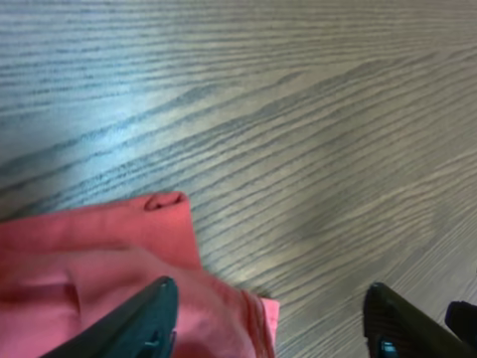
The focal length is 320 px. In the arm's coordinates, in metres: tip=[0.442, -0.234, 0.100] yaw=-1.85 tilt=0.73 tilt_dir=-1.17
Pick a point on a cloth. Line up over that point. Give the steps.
Cloth: at (50, 268)
Spot straight below the gripper: (175, 242)
Error right in the image ≈ -0.054 m
Error up in the image ≈ -0.004 m
Image right, in the arm's axes = (cos(yaw), sin(yaw)) = (cos(-1.85), sin(-1.85)) = (-0.276, -0.961)
Image up, in the arm's axes = (-sin(yaw), cos(yaw)) = (0.961, -0.276)
Move = error right × image right + error up × image up = -0.054 × (-0.276, -0.961) + (-0.004) × (0.961, -0.276) = (0.011, 0.053) m
Target = tip + move = (0.442, -0.234) + (0.011, 0.053) = (0.453, -0.181) m
Distance to move = √(0.011² + 0.053²) = 0.054 m
Lined up before the move (within 0.02 m)? 0.054 ≥ 0.02, so no
